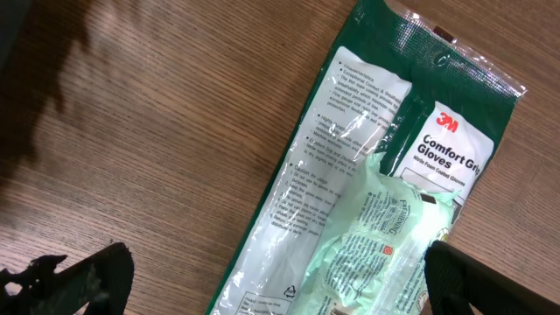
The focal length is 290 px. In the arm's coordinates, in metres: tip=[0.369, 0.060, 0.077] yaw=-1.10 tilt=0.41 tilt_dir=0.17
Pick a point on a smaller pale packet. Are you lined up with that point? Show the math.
Smaller pale packet: pixel (388, 219)
Going straight down, the gripper lands at: (261, 201)
Offset right in the image ≈ 0.064 m
Offset up in the image ≈ -0.001 m
Image right, in the arm's axes = (cos(yaw), sin(yaw)) = (cos(-1.10), sin(-1.10)) = (0.454, -0.891)
Image up, in the arm's axes = (-sin(yaw), cos(yaw)) = (0.891, 0.454)
Move = offset right × image right + offset up × image up = 0.064 × (0.454, -0.891) + (-0.001) × (0.891, 0.454) = (0.028, -0.057) m
New position = tip + move = (0.369, 0.060) + (0.028, -0.057) = (0.397, 0.003) m
Distance to move = √(0.028² + (-0.057)²) = 0.064 m
Lined up (within 0.02 m)? 0.064 ≥ 0.02, so no
